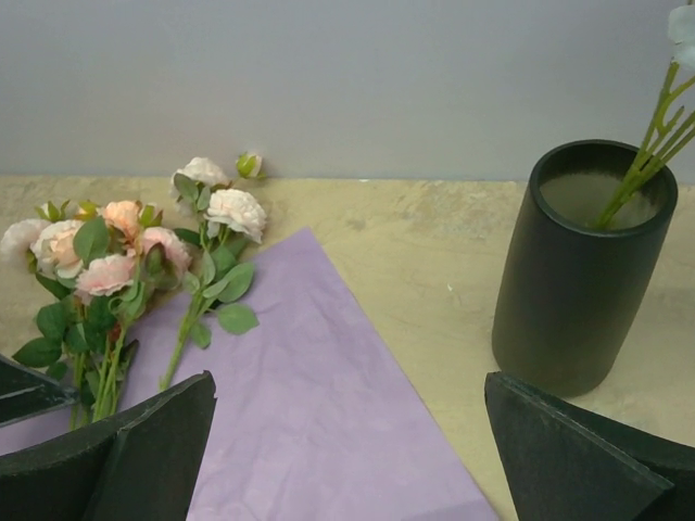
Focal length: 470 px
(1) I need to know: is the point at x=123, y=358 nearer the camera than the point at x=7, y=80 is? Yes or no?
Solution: yes
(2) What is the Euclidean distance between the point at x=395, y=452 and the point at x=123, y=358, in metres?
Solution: around 0.302 m
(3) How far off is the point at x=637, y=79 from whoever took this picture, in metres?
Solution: around 0.398 m
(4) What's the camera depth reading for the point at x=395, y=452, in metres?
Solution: around 0.395 m
